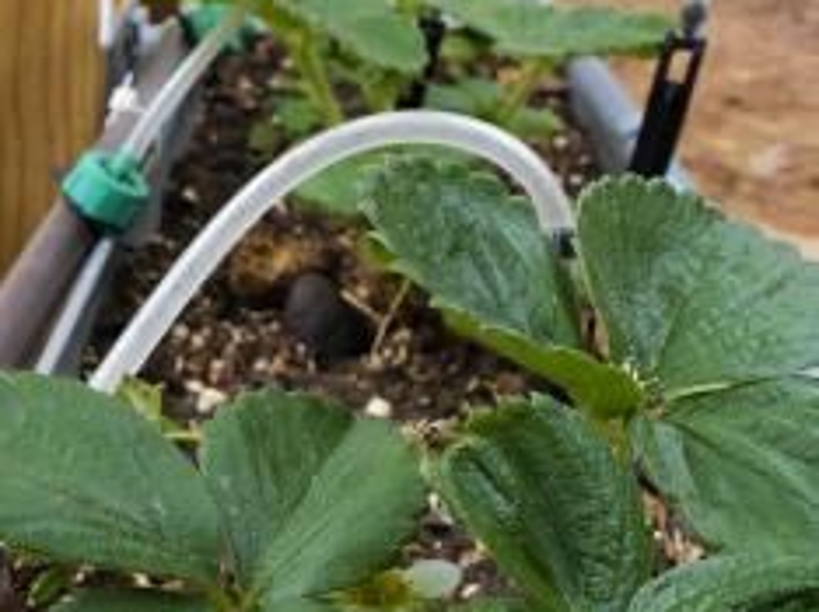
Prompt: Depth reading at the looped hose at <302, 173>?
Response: 65 centimeters.

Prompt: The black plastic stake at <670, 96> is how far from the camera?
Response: 85 centimeters.

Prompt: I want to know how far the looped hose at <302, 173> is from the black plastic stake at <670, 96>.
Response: 23 centimeters.

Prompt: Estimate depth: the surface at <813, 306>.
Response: 60 centimeters.

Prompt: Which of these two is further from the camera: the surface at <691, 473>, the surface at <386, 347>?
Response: The surface at <386, 347>.

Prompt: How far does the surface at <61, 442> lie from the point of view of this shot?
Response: 56 centimeters.

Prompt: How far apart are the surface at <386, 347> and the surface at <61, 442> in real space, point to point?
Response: 35 centimeters.

